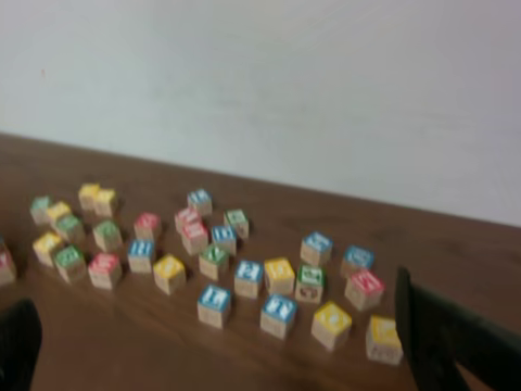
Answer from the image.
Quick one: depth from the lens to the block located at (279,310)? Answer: 38.5 centimetres
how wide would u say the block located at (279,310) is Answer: 3.7 centimetres
